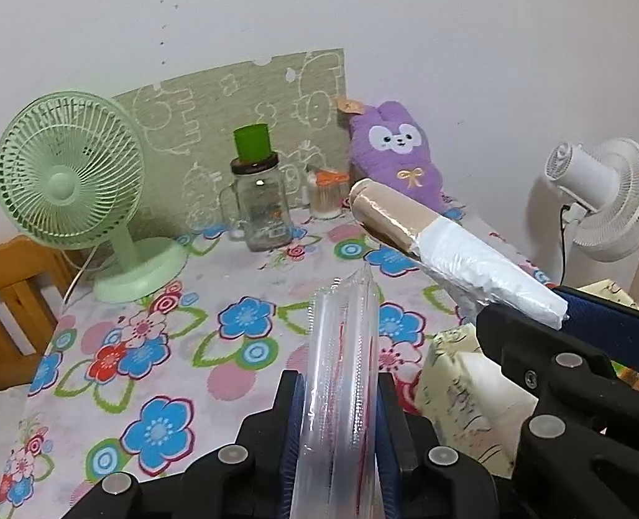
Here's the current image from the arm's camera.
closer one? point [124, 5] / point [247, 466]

Point [247, 466].

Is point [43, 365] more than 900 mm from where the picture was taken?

No.

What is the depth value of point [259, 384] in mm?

~367 mm.

